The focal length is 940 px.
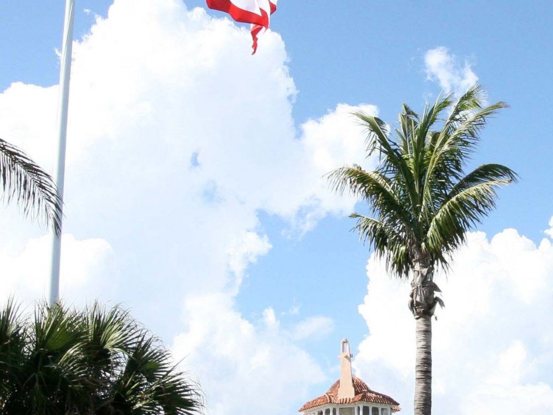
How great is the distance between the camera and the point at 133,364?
14.3 m

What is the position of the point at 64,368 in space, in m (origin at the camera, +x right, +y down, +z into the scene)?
(-2.82, 2.19, 13.36)

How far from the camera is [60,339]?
1366 centimetres

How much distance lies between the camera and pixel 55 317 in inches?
543

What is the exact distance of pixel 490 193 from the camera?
14.6m

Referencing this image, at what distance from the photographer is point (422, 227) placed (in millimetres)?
14690

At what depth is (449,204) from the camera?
14.4 m

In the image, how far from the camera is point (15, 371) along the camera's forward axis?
516 inches

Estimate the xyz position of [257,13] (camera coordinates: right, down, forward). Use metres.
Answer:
(-0.23, -2.61, 12.75)

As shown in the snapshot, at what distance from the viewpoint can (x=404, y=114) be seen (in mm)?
15330

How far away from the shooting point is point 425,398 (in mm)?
14140
